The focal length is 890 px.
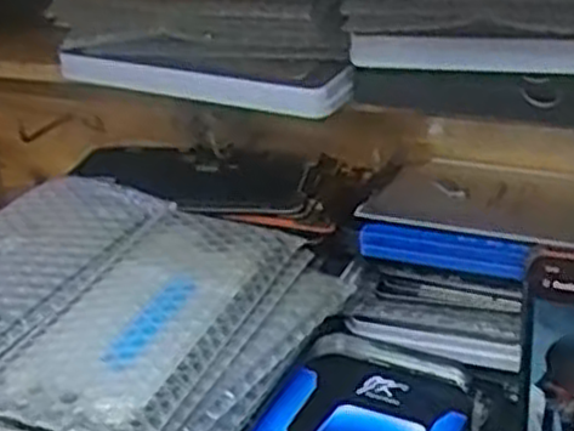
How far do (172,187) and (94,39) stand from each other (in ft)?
0.355

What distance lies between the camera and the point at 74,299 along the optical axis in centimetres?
44.1

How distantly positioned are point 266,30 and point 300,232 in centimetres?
10.9

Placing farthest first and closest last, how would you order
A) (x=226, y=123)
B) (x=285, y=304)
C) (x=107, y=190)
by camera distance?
(x=226, y=123), (x=107, y=190), (x=285, y=304)

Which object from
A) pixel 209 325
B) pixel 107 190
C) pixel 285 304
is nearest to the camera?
pixel 209 325

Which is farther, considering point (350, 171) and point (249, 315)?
point (350, 171)

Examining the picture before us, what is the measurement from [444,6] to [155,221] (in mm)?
202

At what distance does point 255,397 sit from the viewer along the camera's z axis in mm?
422

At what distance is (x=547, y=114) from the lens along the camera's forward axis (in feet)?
1.352

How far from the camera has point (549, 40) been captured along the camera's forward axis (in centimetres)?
37.7

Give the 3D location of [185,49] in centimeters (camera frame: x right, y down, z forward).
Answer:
(-5.4, -8.9, 48.4)

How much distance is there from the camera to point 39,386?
38.5 centimetres

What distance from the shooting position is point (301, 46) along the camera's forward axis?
1.503 ft

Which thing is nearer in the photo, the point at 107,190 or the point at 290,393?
the point at 290,393

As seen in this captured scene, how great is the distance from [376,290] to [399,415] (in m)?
0.096

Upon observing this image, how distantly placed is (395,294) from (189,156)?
0.523 ft

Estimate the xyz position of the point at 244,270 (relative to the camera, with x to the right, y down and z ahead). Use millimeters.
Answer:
(-21, 27, 451)

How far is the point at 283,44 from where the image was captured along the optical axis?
0.462 metres

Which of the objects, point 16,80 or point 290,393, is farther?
point 16,80

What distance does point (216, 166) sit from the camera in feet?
1.804

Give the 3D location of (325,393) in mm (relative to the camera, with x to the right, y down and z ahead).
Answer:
(19, 89, 443)

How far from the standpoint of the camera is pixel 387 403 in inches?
17.15

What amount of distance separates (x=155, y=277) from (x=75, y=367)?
72mm
